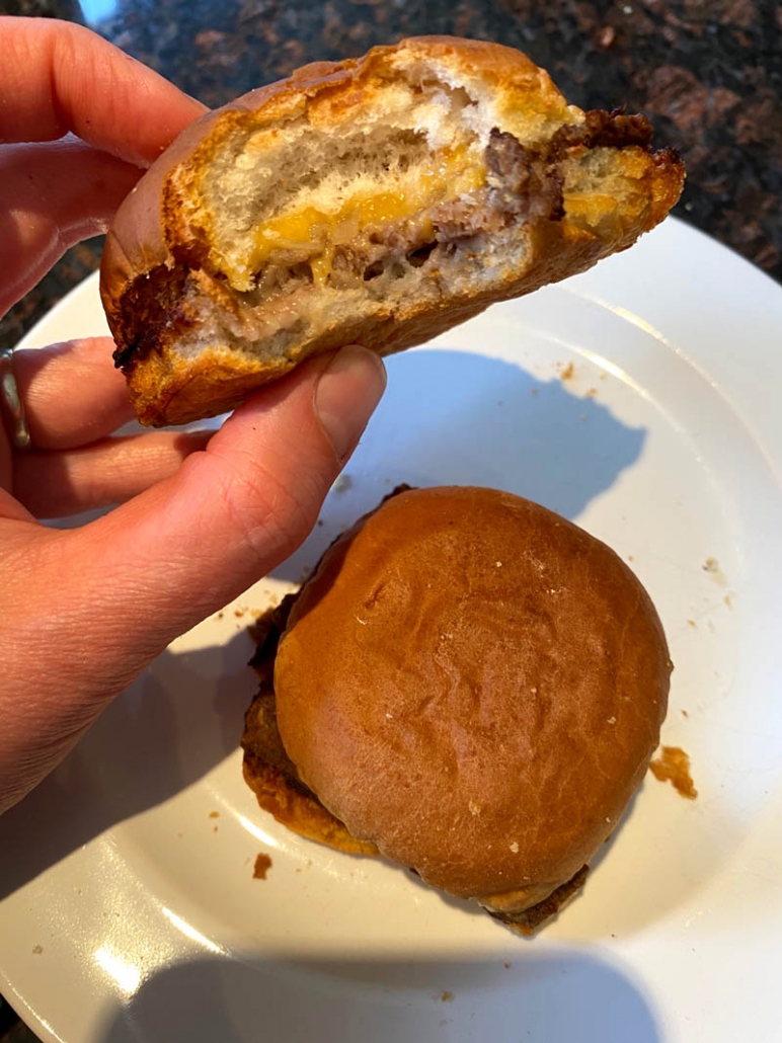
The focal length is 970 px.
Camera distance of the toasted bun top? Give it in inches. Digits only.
6.7
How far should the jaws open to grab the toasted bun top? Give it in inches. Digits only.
2.9
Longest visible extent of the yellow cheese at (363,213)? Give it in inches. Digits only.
1.5
